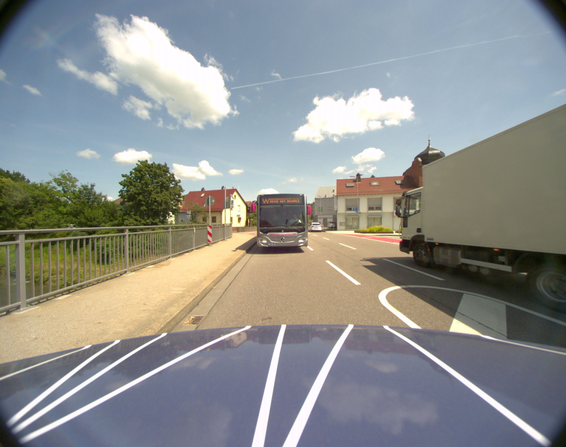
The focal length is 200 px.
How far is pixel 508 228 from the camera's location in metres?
3.57

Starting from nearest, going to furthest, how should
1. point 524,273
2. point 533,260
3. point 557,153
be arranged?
point 557,153 < point 533,260 < point 524,273

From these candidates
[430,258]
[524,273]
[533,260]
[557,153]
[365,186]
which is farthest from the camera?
[365,186]

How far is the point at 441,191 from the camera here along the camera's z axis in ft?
17.4

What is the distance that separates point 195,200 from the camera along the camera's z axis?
43.9 meters

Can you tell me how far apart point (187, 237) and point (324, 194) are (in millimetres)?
52372

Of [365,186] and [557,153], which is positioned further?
[365,186]

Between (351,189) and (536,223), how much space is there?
31.9 metres

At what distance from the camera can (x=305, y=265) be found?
7506 millimetres

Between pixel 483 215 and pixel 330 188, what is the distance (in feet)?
188

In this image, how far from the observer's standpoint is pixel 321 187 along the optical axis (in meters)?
61.2

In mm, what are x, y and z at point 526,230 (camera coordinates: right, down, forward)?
(4017, 76, 3289)

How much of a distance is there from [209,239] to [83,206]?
35350 mm

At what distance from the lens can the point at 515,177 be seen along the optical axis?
135 inches

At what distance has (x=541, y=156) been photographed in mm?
3082

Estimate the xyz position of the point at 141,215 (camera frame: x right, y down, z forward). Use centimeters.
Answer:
(-2001, -149, 2791)

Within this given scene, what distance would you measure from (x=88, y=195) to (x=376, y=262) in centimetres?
4589

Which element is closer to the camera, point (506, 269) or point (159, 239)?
point (506, 269)

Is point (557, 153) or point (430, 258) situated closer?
point (557, 153)

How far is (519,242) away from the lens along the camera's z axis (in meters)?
3.38

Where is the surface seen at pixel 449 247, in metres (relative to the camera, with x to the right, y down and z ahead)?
(4.02, 0.52, 4.82)

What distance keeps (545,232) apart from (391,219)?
31.6m

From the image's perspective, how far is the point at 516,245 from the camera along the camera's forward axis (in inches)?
135
